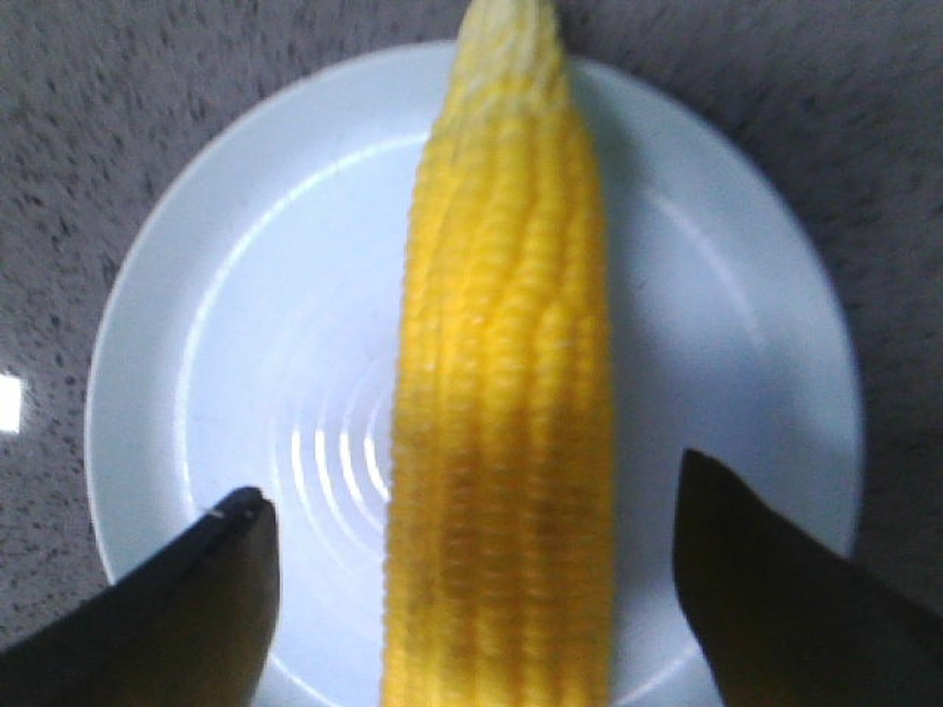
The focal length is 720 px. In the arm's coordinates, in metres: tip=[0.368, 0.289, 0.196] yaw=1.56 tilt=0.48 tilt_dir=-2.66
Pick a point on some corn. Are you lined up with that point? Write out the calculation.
Corn: at (498, 553)
Where the gripper would land: (506, 516)
Offset right in the image ~ -0.002 m
Offset up in the image ~ -0.007 m
Image right, in the arm's axes = (cos(yaw), sin(yaw)) = (cos(1.56), sin(1.56)) = (0.011, 1.000)
Image up, in the arm's axes = (-sin(yaw), cos(yaw)) = (-1.000, 0.011)
Move = offset right * image right + offset up * image up = -0.002 * (0.011, 1.000) + (-0.007) * (-1.000, 0.011) = (0.007, -0.002) m
Goal = tip + move = (0.368, 0.289) + (0.007, -0.002) = (0.375, 0.287) m
Distance to move = sqrt(0.007**2 + (-0.002)**2) = 0.007 m
Lined up (within 0.02 m)? 0.007 < 0.02, so yes
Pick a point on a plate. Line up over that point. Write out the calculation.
Plate: at (243, 367)
Where the gripper would land: (506, 516)
Offset right in the image ~ -0.080 m
Offset up in the image ~ 0.029 m
Image right, in the arm's axes = (cos(yaw), sin(yaw)) = (cos(1.56), sin(1.56)) = (0.011, 1.000)
Image up, in the arm's axes = (-sin(yaw), cos(yaw)) = (-1.000, 0.011)
Move = offset right * image right + offset up * image up = -0.080 * (0.011, 1.000) + 0.029 * (-1.000, 0.011) = (-0.030, -0.080) m
Goal = tip + move = (0.368, 0.289) + (-0.030, -0.080) = (0.338, 0.209) m
Distance to move = sqrt((-0.030)**2 + (-0.080)**2) = 0.085 m
Lined up to begin with (within 0.02 m)? 0.085 >= 0.02, so no
